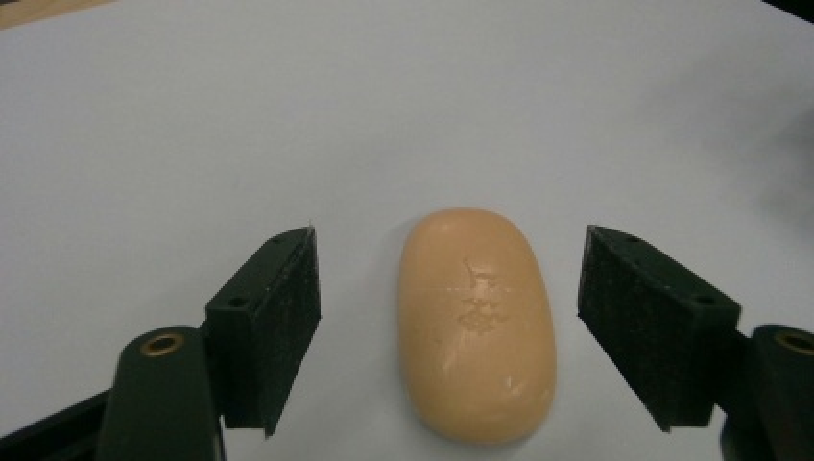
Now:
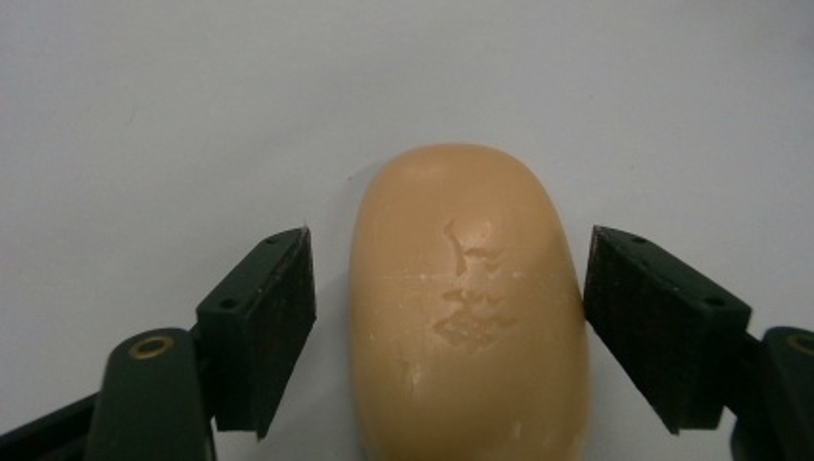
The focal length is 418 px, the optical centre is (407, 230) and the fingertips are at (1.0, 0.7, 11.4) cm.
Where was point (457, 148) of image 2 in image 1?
[468, 210]
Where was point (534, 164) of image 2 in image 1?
[520, 223]
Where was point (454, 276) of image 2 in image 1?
[469, 289]
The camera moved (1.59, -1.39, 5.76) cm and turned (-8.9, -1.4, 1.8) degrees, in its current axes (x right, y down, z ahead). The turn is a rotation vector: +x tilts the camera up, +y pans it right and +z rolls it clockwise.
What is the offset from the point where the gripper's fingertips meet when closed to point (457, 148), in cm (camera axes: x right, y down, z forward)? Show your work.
In image 1: (468, 210)
Lens distortion: small
With the camera's turn undone = (468, 210) rotated by (8.9, 1.4, -1.8) degrees = (478, 142)
Disparity in x = 478 - 457 = 21 px
Pixels from centre = 478 - 407 = 71 px
Depth = (focal length * move right - pixels from centre * move ahead) / disparity = (418 * 1.59 - 71 * 5.76) / 21 = (664.62 - 408.96) / 21 = 255.66 / 21 = 12.2 cm
Right of the camera = (x - centre x) * depth / focal length = (457 - 407) * 12.2 / 418 = 1.5 cm
Down from the camera = (y - centre y) * depth / focal length = (148 - 230) * 12.2 / 418 = -2.4 cm
Offset = (right, down, depth) - fingertips = (1.5, -2.4, 12.2) - (1.0, 0.7, 11.4) = (0.5, -3.1, 0.8) cm
Would the fingertips close on that exact spot? no
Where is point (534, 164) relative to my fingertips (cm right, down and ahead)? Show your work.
In image 1: (520, 223)
Lens distortion: small, but the parallax is too slight for a reliable depth
Depth by eye ≈ 14.0 cm
Right of the camera = (x - centre x) * depth / focal length = (534 - 407) * 14.0 / 418 = 4.3 cm
Down from the camera = (y - centre y) * depth / focal length = (164 - 230) * 14.0 / 418 = -2.2 cm
Offset = (right, down, depth) - fingertips = (4.3, -2.2, 14.0) - (1.0, 0.7, 11.4) = (3.3, -2.9, 2.6) cm
Would the fingertips close on that exact spot? no
